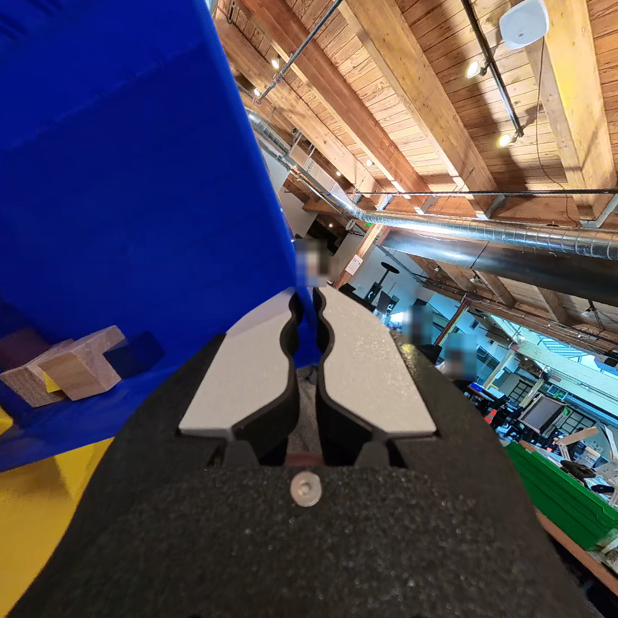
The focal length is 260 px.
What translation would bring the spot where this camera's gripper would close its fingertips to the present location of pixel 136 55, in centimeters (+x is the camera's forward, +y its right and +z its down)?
(1.6, -10.5, -14.6)

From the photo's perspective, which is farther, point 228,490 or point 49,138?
point 49,138

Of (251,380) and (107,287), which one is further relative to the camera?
(107,287)

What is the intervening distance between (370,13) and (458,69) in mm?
1015

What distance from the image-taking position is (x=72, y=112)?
175 millimetres

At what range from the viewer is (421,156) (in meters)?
4.107

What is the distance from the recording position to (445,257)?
15.019 ft

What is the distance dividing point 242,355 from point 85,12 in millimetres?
206

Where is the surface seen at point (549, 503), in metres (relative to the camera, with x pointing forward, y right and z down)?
(0.810, 0.753, 0.607)

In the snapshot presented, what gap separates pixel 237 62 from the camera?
4.059 meters

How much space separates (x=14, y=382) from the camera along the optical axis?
0.211 m

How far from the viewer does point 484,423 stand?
6.5 cm

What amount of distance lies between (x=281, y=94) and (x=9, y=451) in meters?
5.638

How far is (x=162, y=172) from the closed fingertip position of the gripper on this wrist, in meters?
0.142

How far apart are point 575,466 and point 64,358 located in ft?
7.064

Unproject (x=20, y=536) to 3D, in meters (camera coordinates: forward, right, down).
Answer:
(0.184, -0.205, 0.162)

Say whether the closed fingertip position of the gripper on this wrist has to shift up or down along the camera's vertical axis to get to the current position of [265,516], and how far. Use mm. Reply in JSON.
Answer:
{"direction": "down", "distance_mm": 46}

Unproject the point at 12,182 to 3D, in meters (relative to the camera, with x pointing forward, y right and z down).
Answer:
(0.192, -0.220, -0.094)

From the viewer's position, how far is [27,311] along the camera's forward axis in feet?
0.750

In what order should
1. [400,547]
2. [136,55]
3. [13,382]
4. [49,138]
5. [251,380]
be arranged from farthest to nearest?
1. [13,382]
2. [49,138]
3. [136,55]
4. [251,380]
5. [400,547]

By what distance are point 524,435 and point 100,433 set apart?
5458 millimetres

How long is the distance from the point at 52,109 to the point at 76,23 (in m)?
0.059

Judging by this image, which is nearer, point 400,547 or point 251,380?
point 400,547

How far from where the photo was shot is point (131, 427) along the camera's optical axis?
0.063 metres

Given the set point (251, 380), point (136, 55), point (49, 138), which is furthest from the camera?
point (49, 138)

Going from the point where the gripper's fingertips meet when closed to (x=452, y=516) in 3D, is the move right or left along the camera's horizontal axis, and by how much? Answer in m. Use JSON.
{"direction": "right", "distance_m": 0.026}

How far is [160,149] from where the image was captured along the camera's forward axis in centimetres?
18.1
